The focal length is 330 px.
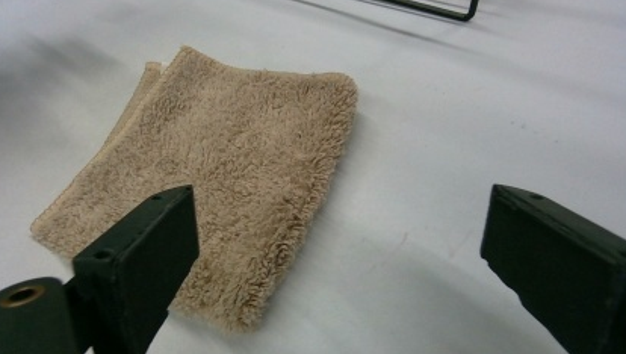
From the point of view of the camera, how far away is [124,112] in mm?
206

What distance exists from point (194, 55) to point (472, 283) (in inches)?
7.32

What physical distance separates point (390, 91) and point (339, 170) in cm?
5.9

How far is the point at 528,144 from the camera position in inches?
5.94

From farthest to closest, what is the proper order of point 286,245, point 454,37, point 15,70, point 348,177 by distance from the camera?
point 15,70 > point 454,37 > point 348,177 > point 286,245

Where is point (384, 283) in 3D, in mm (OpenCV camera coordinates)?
(28, 41, 128)

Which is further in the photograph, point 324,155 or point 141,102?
point 141,102

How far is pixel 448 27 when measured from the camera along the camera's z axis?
0.680ft

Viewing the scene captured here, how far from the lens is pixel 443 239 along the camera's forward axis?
13.3 cm

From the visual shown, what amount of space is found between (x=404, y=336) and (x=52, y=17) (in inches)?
16.47

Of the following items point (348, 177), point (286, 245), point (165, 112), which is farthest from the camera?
point (165, 112)

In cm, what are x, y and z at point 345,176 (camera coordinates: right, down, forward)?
(1.6, 0.0, 15.8)

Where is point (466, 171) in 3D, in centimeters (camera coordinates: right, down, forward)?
(6.9, -0.2, 14.9)

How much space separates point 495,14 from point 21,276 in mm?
302

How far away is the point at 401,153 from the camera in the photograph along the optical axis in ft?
0.526

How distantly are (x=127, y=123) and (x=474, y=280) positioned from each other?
187mm

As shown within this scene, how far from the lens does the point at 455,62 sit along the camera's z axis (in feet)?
0.618

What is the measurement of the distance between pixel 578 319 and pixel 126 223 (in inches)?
3.78

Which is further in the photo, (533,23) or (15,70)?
(15,70)

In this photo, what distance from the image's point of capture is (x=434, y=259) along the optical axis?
12.9 cm

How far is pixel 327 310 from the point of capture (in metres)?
0.126

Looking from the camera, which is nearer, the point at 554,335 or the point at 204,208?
the point at 554,335

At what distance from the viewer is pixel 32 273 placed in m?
0.158
